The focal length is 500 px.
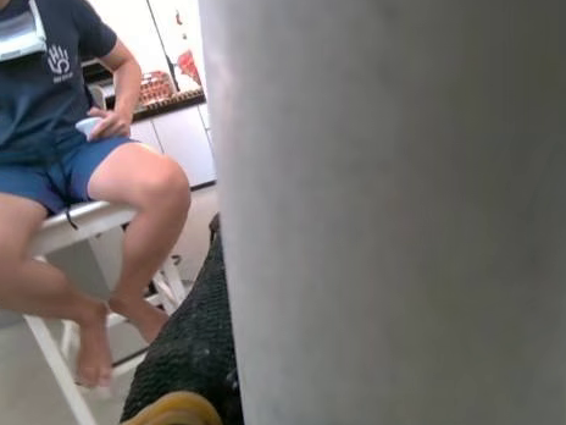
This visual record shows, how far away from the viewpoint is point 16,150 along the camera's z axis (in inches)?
42.06

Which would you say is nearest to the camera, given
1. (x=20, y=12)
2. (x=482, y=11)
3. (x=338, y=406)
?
(x=482, y=11)

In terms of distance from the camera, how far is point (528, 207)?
4.6 cm

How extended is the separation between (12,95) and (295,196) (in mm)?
1158

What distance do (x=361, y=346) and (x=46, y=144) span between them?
45.58 inches

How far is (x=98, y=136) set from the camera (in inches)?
44.02

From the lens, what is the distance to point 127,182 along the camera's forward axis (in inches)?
41.30

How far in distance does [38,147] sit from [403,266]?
116.6 centimetres

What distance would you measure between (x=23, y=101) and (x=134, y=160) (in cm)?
25.2

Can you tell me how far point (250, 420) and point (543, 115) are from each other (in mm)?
52

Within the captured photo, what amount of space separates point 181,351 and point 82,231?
1097mm

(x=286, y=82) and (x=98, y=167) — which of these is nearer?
(x=286, y=82)

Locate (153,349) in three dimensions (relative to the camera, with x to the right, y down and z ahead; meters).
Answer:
(-0.017, 0.018, 0.066)

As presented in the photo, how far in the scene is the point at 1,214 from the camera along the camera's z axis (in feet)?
3.276

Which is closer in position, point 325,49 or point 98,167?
point 325,49

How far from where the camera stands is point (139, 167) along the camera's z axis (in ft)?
3.459

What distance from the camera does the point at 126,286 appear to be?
3.692ft

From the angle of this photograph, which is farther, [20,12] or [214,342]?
[20,12]

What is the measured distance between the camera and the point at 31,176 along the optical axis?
1.069 meters

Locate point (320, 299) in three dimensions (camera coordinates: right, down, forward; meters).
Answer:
(0.004, 0.010, 0.054)

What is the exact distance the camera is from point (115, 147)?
42.91 inches

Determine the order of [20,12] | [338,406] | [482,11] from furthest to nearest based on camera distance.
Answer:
[20,12] → [338,406] → [482,11]

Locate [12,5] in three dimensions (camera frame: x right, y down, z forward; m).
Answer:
(-0.541, -0.416, 1.008)
